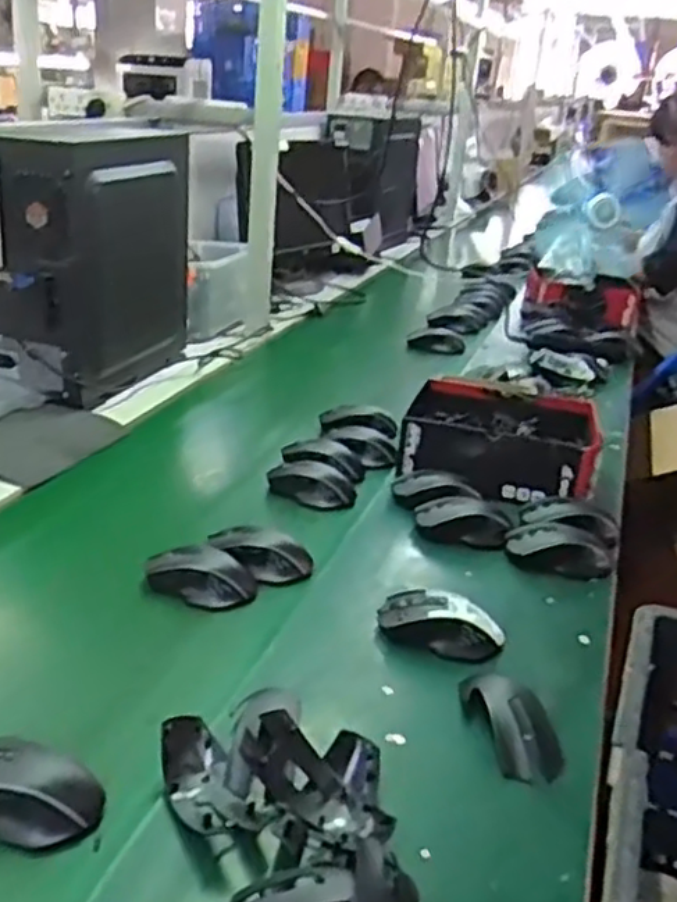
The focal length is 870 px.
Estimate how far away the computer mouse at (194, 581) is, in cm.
90.5
